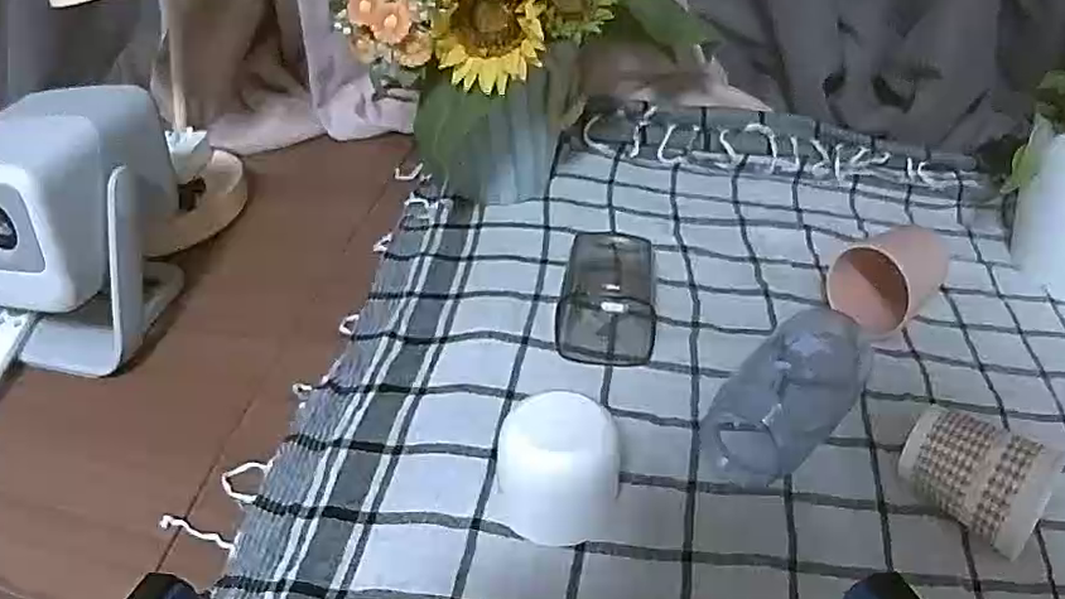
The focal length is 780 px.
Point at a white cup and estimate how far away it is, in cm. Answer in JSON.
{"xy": [557, 464], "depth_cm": 38.6}
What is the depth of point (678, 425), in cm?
48.4
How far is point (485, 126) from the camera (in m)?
0.64
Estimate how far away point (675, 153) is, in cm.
76.9
